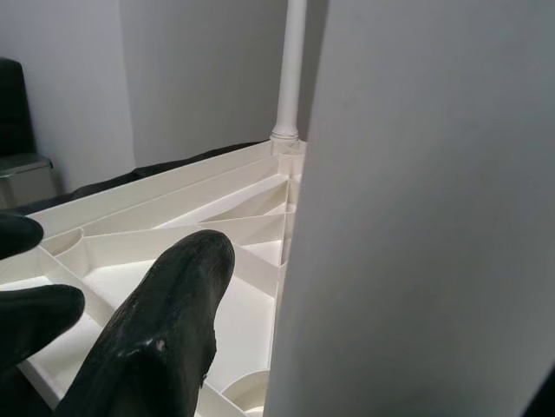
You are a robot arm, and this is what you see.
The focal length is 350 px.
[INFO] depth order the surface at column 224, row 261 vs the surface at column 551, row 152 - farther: the surface at column 224, row 261
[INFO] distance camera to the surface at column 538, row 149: 5.9 centimeters
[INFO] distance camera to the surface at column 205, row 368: 7.7 centimeters
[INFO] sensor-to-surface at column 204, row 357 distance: 7.3 centimeters
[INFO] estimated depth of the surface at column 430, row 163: 6.8 centimeters
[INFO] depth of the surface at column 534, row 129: 6.4 centimeters
